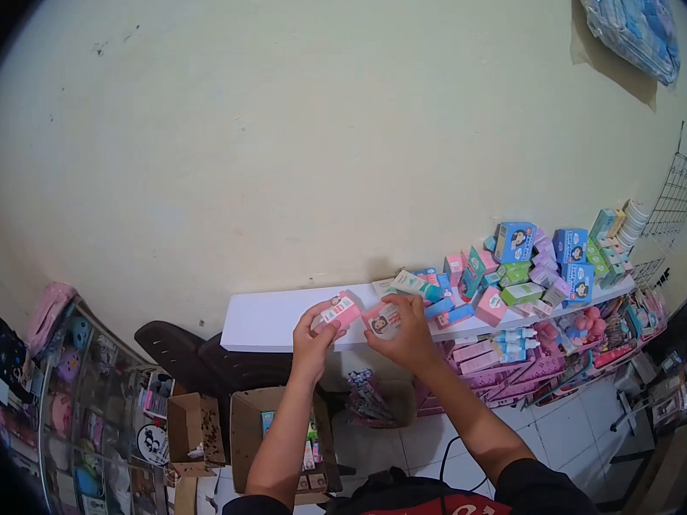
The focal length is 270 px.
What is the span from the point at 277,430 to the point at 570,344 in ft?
2.727

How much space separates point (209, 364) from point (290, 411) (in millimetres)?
683

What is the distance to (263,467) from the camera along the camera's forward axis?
30.9 centimetres

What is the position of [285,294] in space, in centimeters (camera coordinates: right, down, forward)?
(-14.9, 9.5, 67.1)

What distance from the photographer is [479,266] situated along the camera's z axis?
446 mm

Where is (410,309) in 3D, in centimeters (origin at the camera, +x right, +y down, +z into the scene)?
(10.9, 8.7, 42.4)

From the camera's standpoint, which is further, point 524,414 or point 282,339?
point 524,414

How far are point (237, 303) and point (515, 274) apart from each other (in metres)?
0.665

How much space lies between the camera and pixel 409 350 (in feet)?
1.320

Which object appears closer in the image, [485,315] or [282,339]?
[485,315]

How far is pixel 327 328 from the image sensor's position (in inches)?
16.83

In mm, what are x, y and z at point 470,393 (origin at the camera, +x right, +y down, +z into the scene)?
(203, 225, 355)

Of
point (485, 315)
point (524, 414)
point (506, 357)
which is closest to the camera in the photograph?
point (485, 315)

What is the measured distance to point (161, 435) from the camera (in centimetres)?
102.2

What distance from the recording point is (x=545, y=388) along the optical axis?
1005mm

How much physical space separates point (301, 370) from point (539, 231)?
0.593 meters

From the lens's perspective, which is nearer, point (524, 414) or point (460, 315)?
point (460, 315)

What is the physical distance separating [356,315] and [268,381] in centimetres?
67.7

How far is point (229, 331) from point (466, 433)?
22.64 inches

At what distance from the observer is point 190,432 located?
857mm

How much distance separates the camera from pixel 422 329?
412 mm

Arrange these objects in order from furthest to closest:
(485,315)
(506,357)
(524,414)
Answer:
(524,414) > (506,357) > (485,315)

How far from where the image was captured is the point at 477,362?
591mm
